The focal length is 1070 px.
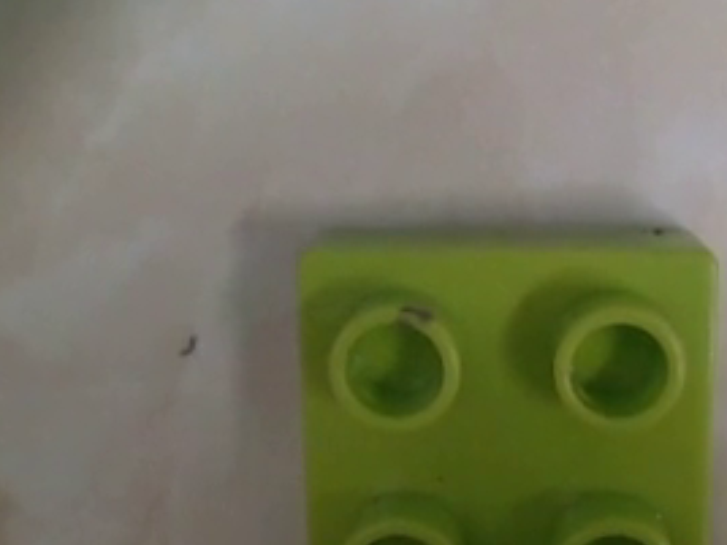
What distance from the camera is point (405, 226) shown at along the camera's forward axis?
0.089m

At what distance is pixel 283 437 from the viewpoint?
0.308ft

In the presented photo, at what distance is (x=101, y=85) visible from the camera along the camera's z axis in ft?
0.296

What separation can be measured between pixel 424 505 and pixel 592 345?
0.017 metres

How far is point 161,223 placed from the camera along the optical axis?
9.2 cm

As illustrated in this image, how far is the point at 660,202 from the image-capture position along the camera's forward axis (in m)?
0.087

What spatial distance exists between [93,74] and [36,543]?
0.042 meters

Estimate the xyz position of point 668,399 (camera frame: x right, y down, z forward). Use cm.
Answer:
(2.2, 0.9, 7.3)

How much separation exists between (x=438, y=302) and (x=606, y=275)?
0.49 inches

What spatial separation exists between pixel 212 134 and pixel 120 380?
0.023 m

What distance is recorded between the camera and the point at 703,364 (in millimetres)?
76

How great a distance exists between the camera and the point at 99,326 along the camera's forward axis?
0.094 metres

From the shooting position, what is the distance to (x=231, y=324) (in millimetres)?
93

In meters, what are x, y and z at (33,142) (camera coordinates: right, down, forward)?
(-0.027, -0.011, 0.092)

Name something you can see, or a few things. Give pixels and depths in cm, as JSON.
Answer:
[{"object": "held lime brick", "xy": [505, 443], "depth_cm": 7.9}]
